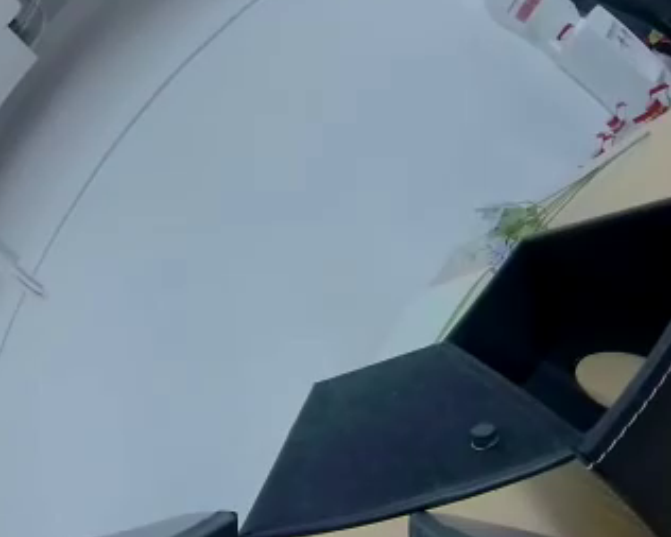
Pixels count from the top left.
How much more depth does point (x=502, y=122) have than point (x=139, y=300)? No need to be exact.
Answer:
My estimate is 18cm.
If I drew a straight line from point (x=362, y=334) to point (x=502, y=122), how long would it be? No need to be exact.
Answer:
Just about 106cm.
What's the range from the camera to point (x=362, y=334)? No need to be exact.
Answer:
Roughly 107cm from the viewpoint.
What distance separates point (x=164, y=499) from the camera? No need to be exact.
Answer:
The depth is 92cm.
Which is further into the scene, point (x=277, y=276) or point (x=506, y=111)?
Answer:
Point (x=506, y=111), I'd say.
is point (x=45, y=383) further away than 200cm from cam
Reply YES or NO.
Answer:
NO
